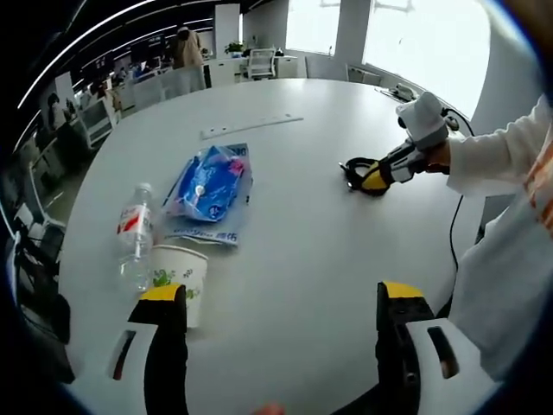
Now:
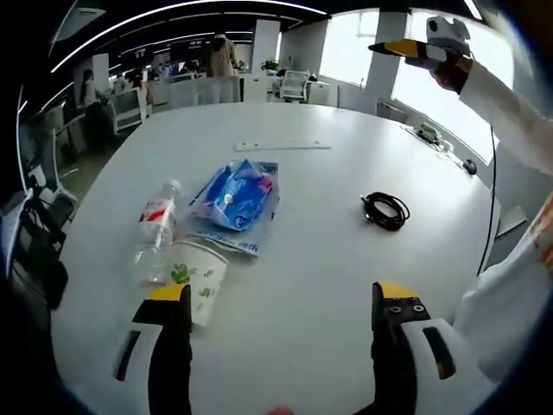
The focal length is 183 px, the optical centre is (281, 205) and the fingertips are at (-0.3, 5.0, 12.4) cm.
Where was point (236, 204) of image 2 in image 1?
[208, 194]
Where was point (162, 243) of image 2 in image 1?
[142, 250]
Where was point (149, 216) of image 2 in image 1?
[125, 226]
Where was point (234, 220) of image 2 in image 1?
[208, 211]
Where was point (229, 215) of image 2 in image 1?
[202, 207]
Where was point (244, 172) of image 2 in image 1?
[213, 159]
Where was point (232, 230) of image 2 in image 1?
[208, 222]
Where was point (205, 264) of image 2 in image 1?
[183, 264]
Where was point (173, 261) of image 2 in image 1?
[153, 268]
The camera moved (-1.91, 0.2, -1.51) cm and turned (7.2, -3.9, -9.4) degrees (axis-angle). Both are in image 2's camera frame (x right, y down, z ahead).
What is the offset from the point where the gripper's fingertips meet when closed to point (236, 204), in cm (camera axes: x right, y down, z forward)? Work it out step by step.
Match in image 1: (208, 194)
Lens distortion: too large to triangulate
Depth: about 28.3 cm
Right of the camera: about -7.2 cm
Down from the camera: about -0.1 cm
From the fingertips = (right, down, depth) - fingertips = (-7.2, -0.1, 28.3) - (-0.3, 5.0, 12.4) = (-6.9, -5.1, 15.9) cm
Is that point where the fingertips would close? no
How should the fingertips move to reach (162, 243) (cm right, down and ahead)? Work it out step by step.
Match in image 1: (142, 250)
Lens distortion: too large to triangulate
Depth: about 20.0 cm
Right of the camera: about -15.7 cm
Down from the camera: about 5.0 cm
From the fingertips = (right, down, depth) - fingertips = (-15.7, 5.0, 20.0) - (-0.3, 5.0, 12.4) = (-15.4, 0.0, 7.6) cm
Is that point where the fingertips would close? no
